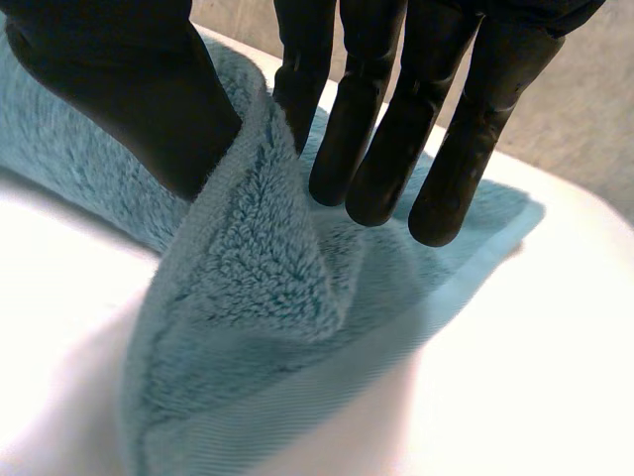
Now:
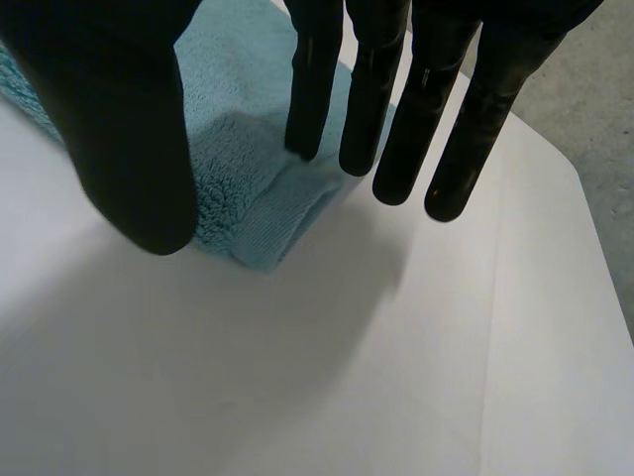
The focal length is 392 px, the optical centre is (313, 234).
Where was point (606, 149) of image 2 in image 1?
[622, 177]
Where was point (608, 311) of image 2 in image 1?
out of view
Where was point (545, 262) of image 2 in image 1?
out of view
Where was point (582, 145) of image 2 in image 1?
[600, 178]
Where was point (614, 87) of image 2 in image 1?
[613, 126]
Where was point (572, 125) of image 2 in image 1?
[585, 164]
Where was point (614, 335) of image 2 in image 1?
out of view
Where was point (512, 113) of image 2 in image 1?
[529, 165]
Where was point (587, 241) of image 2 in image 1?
out of view
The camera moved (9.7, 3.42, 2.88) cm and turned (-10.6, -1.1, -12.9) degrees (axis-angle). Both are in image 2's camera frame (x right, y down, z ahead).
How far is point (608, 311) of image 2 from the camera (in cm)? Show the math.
Same point in image 1: out of view, so can't triangulate
Depth ≈ 28.7 cm
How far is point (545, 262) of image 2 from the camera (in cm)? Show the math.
Same point in image 1: out of view, so can't triangulate
Depth ≈ 28.5 cm
